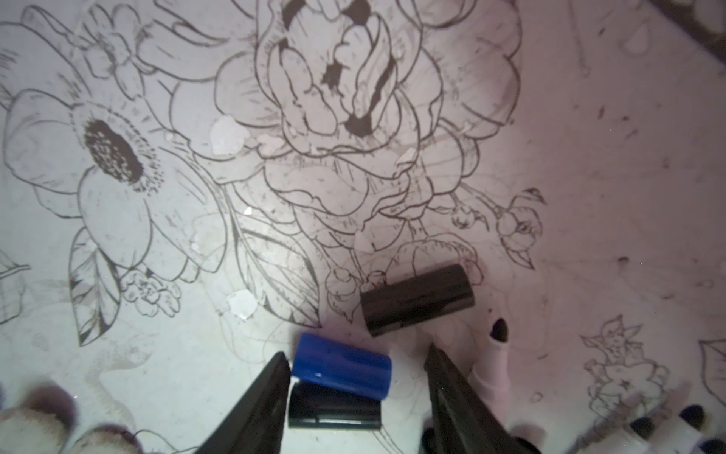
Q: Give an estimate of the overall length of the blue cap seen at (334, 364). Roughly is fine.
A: 3 centimetres
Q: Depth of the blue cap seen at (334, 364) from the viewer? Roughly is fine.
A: 9 centimetres
